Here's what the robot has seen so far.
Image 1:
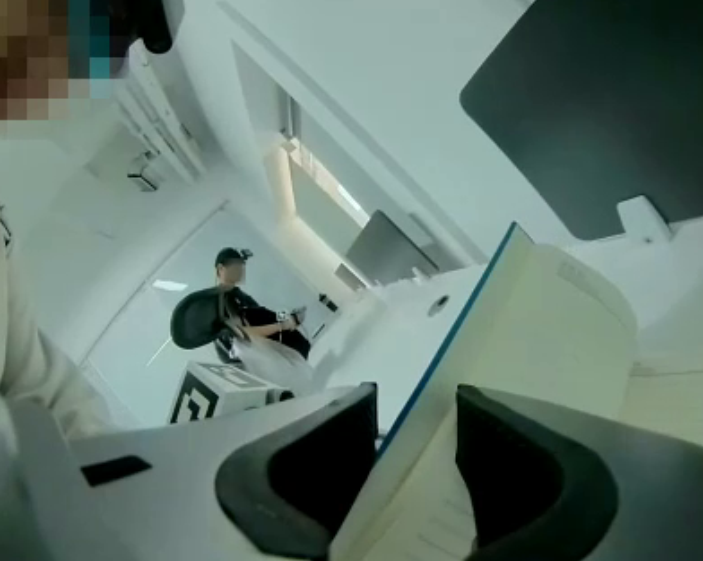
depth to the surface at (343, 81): 52.9 centimetres
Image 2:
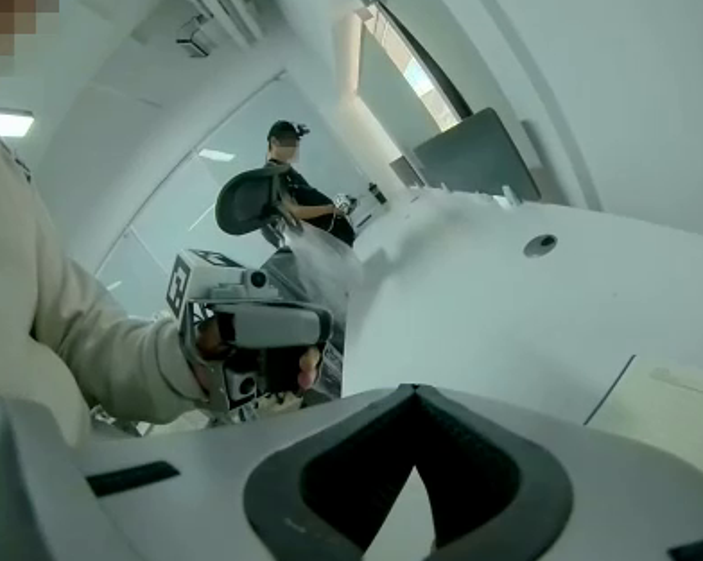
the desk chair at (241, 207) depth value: 82.5 centimetres
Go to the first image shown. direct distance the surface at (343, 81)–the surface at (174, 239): 284.9 centimetres
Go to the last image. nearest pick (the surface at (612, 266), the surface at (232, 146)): the surface at (612, 266)
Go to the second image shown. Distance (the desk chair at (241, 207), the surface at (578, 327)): 89.0 centimetres
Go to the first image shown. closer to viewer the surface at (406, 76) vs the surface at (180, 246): the surface at (406, 76)
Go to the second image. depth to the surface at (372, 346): 65.8 centimetres
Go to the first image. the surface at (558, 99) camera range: 15.6 centimetres
